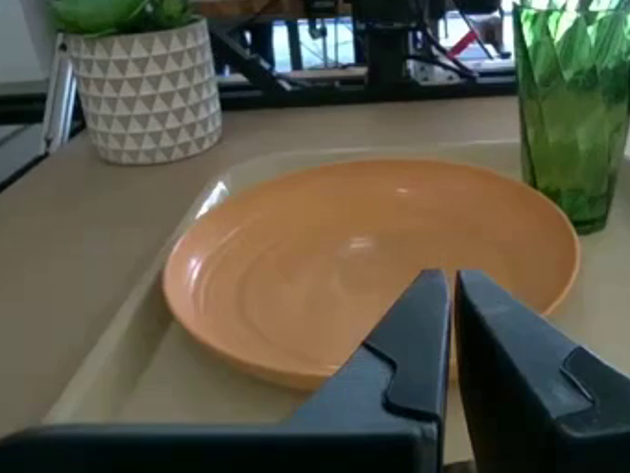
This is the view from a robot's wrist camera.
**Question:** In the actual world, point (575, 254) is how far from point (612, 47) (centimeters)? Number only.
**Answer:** 13.4

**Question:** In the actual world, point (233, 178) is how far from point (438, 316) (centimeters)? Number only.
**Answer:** 46.1

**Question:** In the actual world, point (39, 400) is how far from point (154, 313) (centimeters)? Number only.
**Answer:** 7.0

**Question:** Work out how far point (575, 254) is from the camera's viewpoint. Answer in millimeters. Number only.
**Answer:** 331

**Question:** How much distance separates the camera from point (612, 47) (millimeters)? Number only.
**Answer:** 343

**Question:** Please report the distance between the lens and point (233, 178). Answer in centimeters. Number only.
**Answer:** 53.2

